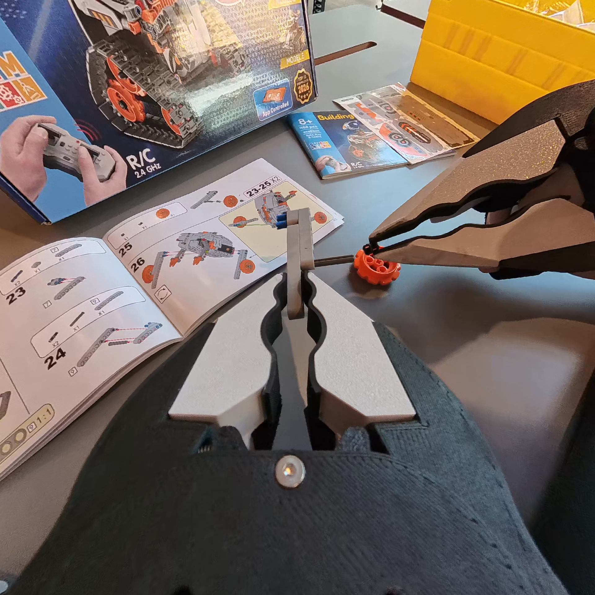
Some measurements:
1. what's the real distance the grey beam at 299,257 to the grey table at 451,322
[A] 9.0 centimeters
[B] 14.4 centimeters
[B]
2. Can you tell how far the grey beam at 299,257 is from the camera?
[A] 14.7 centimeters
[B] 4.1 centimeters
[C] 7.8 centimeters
[A]
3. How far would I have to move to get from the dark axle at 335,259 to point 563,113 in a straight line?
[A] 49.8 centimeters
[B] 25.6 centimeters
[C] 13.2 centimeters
[C]
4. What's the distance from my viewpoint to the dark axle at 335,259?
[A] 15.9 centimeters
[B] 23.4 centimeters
[A]
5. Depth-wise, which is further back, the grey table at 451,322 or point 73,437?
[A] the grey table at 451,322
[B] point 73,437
[A]
